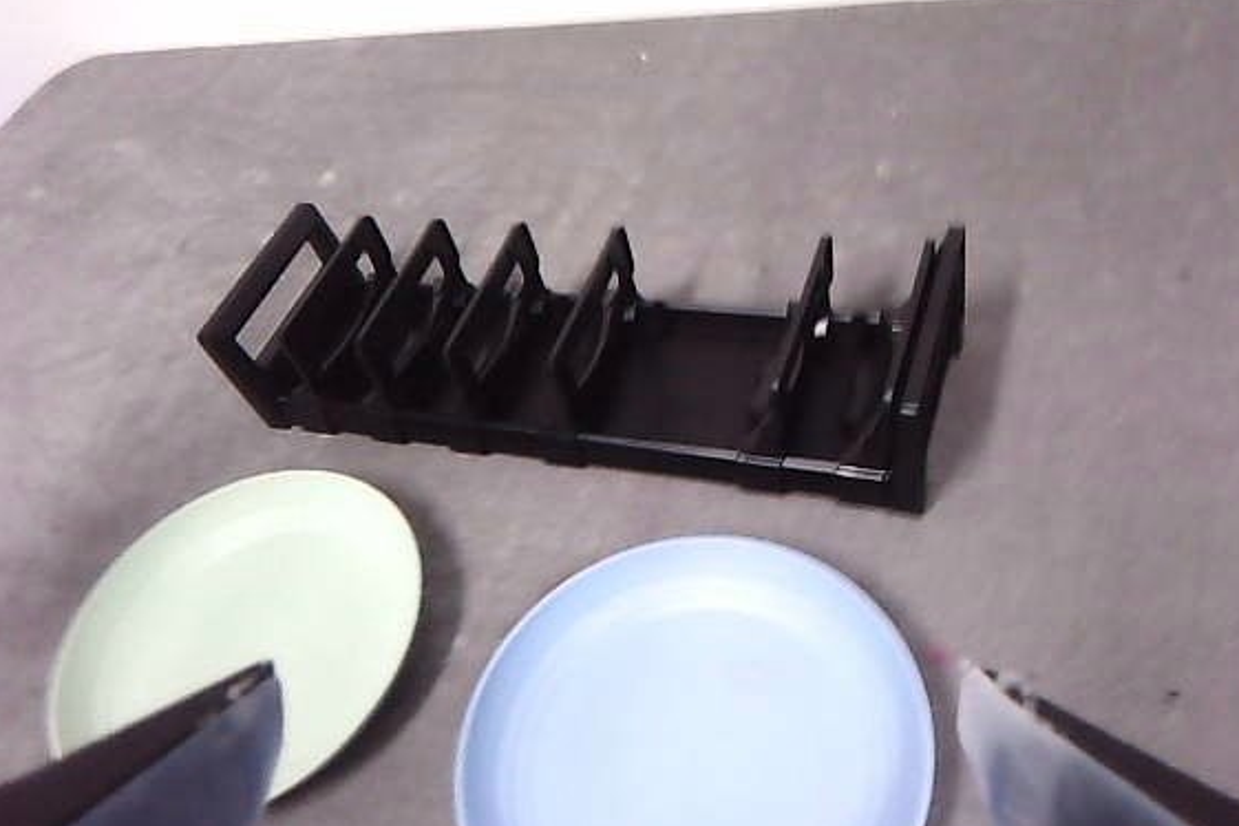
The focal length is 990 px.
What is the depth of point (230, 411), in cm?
63.7
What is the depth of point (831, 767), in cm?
41.4
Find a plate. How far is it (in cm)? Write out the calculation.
Location: (694, 765)
Opposite edges: (460, 744), (931, 781)
Apparent span = sqrt((931 - 460)^2 + (781 - 744)^2) = 472 px
True span: about 19.9 cm
Depth = focal length * true span / apparent span = 990 * 19.9 / 472 = 41.7 cm
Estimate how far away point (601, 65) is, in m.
0.77
